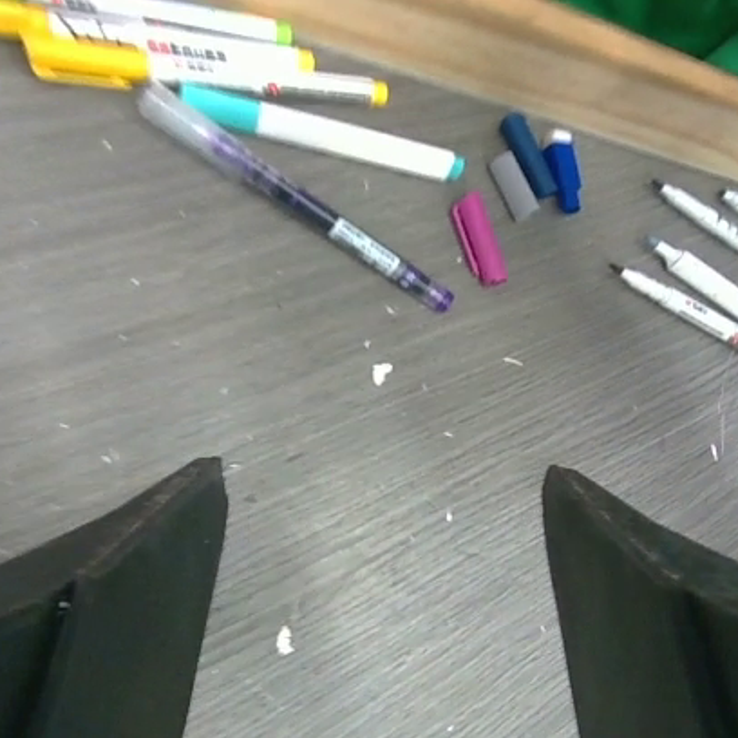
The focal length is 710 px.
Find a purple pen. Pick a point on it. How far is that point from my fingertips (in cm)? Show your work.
Where the fingertips would meet: at (382, 478), depth ≈ 14.9 cm
Purple pen: at (161, 105), depth ≈ 25.7 cm
Forward = object depth − fingertip depth = 25.7 − 14.9 = 10.8 cm
Right of the fingertips ≈ -8.2 cm
Down from the fingertips ≈ -12.3 cm
Distance = √(forward² + right² + down²) = √(10.8² + (-8.2)² + (-12.3)²) = 18.3 cm
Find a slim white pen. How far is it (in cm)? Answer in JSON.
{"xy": [679, 263], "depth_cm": 36.4}
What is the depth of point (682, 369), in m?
0.359
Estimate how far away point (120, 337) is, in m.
0.242
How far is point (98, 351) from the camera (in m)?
0.238
